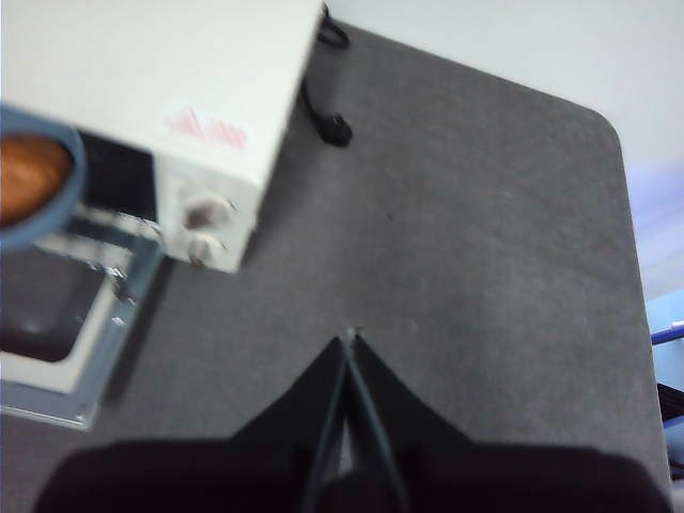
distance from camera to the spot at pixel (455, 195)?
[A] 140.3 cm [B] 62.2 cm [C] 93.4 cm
[B]
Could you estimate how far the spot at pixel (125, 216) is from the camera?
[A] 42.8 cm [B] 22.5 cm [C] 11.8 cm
[A]
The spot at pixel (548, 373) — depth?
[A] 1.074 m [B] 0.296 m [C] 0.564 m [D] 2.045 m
[C]
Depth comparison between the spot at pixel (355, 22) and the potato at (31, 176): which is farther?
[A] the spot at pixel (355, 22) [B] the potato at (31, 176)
[A]
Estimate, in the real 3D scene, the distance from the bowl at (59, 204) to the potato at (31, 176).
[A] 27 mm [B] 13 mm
[A]
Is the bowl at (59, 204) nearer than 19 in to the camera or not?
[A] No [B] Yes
[B]
